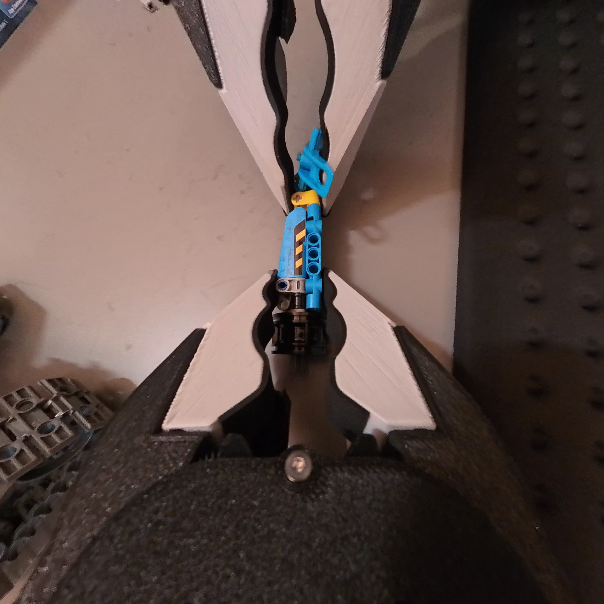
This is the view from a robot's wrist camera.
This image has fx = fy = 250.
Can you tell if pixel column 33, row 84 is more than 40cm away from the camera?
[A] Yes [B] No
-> [B] No
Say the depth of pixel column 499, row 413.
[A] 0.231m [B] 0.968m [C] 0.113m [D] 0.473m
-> [C] 0.113m
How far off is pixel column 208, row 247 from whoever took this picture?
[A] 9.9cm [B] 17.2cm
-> [B] 17.2cm
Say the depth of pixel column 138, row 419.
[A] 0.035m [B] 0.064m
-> [B] 0.064m
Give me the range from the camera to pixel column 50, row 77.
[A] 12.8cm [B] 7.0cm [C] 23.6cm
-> [C] 23.6cm
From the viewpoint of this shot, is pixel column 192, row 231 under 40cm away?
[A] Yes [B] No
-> [A] Yes
